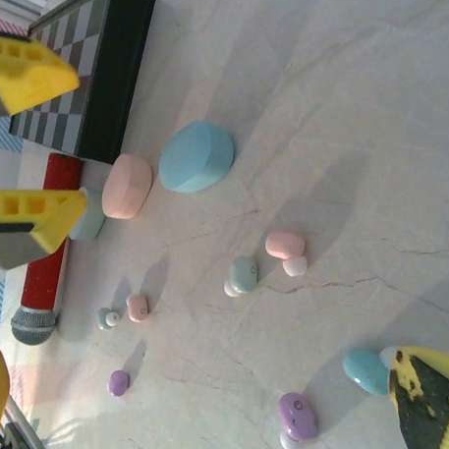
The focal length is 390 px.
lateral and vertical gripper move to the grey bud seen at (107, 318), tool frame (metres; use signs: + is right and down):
-0.079, 0.160
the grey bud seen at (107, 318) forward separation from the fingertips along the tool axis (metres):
0.207
